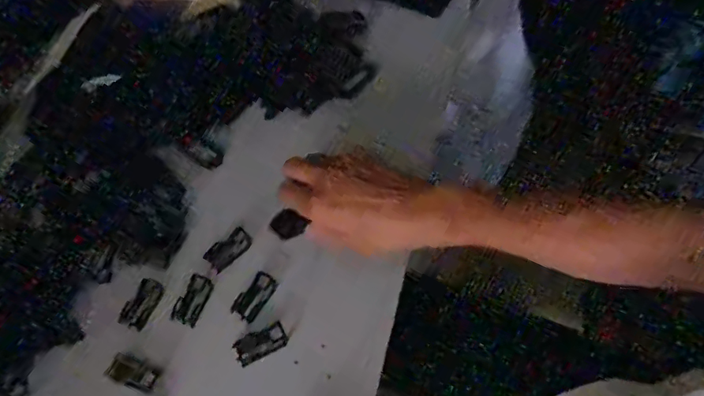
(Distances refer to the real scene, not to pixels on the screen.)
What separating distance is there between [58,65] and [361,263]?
1.009ft

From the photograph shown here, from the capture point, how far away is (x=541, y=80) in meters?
0.33

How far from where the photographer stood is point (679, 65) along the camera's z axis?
0.899 ft

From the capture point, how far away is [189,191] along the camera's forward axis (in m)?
0.48

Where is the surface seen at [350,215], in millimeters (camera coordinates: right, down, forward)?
(-2, 14, 410)

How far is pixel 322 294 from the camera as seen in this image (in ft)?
1.31

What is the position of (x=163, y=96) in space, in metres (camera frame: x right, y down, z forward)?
(-0.170, -0.092, 0.470)

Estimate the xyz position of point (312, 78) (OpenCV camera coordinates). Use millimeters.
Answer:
(-36, -109, 473)

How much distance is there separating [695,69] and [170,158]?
401 mm

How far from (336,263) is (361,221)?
3.8 cm

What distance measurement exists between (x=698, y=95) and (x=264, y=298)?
0.31 m

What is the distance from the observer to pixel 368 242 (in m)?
0.41

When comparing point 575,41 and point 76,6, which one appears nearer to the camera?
point 575,41

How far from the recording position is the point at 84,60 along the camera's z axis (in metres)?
0.45

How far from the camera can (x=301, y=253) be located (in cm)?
40.9

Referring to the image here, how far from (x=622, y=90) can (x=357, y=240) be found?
0.21m

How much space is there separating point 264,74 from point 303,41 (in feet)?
0.16

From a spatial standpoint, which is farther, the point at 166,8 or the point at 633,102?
the point at 166,8

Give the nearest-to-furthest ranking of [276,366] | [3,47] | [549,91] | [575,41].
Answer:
1. [575,41]
2. [549,91]
3. [276,366]
4. [3,47]

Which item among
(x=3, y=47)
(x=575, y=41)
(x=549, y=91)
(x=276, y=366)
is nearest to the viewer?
(x=575, y=41)

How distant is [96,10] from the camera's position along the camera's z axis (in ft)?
1.46

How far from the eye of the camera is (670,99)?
29.2 cm
